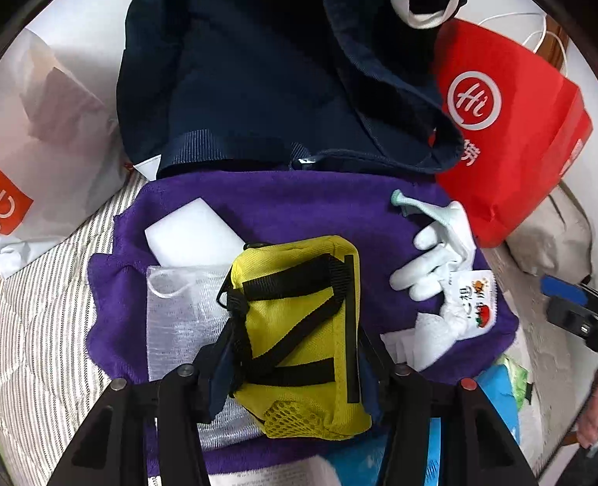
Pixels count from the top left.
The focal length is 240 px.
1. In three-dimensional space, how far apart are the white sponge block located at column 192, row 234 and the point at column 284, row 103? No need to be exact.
17 cm
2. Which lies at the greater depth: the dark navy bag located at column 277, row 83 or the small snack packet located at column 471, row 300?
the dark navy bag
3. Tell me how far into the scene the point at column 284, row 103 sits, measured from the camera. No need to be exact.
22 cm
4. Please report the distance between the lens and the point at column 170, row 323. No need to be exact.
11 cm
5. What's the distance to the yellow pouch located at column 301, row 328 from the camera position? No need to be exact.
10 cm
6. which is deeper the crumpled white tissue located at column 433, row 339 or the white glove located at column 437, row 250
the white glove
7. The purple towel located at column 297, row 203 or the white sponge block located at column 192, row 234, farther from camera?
the purple towel
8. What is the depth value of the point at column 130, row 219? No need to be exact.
15 cm
